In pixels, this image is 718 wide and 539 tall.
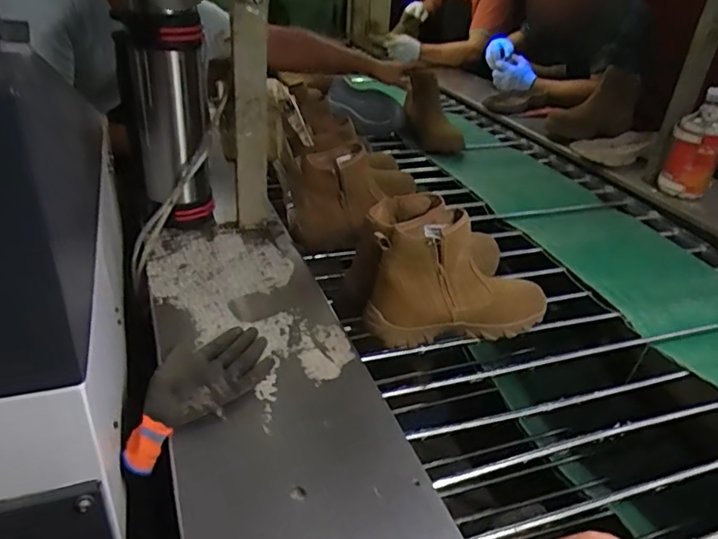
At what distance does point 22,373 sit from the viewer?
0.436 m

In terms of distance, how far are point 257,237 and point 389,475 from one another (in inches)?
22.33

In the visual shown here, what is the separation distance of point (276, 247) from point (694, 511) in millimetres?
693

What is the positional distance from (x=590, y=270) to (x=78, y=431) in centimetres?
90.1

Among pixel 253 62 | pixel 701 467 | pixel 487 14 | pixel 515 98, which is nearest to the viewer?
pixel 701 467

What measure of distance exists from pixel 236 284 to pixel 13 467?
1.411 ft

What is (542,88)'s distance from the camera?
1952 millimetres

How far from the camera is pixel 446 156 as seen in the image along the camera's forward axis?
154.3 centimetres

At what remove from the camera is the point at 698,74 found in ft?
3.949

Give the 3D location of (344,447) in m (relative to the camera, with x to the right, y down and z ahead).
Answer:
(-0.015, 0.189, 0.604)

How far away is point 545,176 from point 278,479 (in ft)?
3.908

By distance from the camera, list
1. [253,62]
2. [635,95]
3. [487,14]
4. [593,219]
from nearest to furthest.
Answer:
[253,62] → [593,219] → [635,95] → [487,14]

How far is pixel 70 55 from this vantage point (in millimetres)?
1204

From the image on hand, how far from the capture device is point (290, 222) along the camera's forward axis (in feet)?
3.393

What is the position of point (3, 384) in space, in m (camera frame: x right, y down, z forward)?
(-0.272, 0.088, 0.436)

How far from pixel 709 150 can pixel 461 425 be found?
87.3 cm

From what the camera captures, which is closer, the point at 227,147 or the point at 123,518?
the point at 123,518

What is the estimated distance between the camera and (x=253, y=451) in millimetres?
605

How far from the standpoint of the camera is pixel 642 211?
1.293m

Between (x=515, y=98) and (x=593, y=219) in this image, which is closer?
(x=593, y=219)

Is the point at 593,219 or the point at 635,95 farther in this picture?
the point at 635,95

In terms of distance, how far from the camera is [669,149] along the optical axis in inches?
50.06

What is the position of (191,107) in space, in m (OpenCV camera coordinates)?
(-0.255, -0.247, 0.868)
